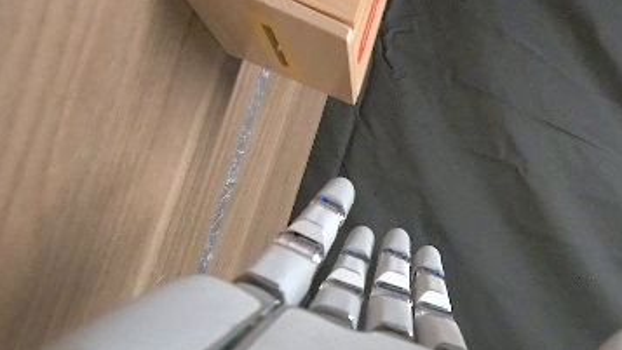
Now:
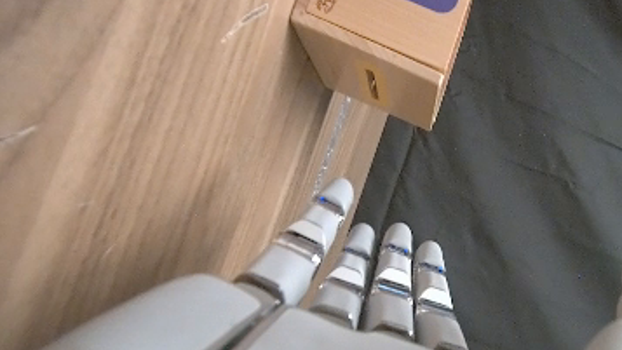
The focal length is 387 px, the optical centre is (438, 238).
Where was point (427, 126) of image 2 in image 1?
[351, 99]
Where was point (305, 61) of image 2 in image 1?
[190, 17]
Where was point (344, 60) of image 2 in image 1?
[235, 13]
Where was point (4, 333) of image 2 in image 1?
out of view
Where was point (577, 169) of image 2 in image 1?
[527, 155]
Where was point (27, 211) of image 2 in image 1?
out of view
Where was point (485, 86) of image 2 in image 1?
[430, 69]
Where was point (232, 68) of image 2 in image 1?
[55, 5]
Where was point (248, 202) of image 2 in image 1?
[118, 187]
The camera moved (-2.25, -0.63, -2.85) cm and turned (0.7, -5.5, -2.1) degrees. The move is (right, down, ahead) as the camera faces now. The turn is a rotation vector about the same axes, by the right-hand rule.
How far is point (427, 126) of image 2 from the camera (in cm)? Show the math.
Match in image 1: (351, 99)
Lens distortion: small, but non-square pixels can throw off triangulation
Depth by eye ≈ 29.1 cm
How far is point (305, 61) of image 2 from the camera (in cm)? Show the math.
Match in image 1: (190, 17)
Lens distortion: small, but non-square pixels can throw off triangulation
Depth by eye ≈ 24.8 cm
